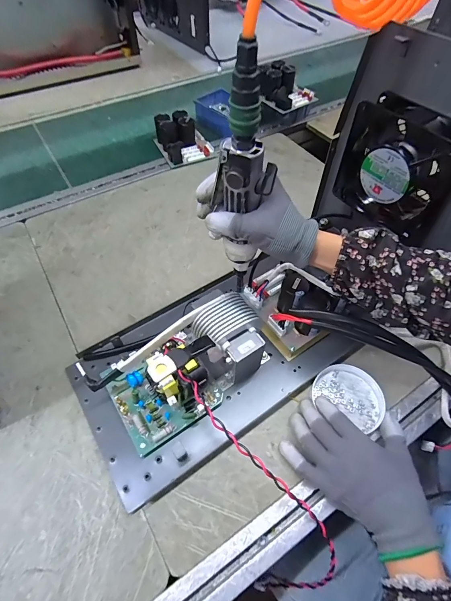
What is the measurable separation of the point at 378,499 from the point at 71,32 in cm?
143.2

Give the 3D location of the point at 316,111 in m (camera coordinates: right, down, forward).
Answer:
(0.240, -0.498, 0.847)

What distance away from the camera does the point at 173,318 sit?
1.497ft

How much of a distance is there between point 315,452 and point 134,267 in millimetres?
380

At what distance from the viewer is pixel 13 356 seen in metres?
0.44

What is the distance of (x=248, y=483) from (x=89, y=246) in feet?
1.47

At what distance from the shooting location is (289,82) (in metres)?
0.73

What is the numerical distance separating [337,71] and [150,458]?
45.13 inches

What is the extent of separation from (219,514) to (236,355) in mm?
166

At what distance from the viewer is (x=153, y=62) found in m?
1.01

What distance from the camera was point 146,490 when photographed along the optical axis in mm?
345

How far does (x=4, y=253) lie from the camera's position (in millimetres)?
551

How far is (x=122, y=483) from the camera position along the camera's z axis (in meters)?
0.35

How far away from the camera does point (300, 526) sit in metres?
0.34

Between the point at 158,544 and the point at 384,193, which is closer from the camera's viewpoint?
the point at 158,544

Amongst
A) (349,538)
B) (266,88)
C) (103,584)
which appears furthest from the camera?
(266,88)

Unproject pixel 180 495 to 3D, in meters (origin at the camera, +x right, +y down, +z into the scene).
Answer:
(-0.049, 0.211, 0.348)

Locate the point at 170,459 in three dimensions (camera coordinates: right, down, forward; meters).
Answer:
(-0.062, 0.179, 0.361)

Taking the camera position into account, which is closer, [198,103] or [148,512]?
[148,512]

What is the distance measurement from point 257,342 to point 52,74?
1.08 m

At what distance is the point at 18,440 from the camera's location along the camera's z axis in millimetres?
380

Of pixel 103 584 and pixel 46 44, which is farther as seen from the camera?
pixel 46 44

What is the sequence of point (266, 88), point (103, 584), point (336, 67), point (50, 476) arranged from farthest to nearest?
1. point (336, 67)
2. point (266, 88)
3. point (50, 476)
4. point (103, 584)
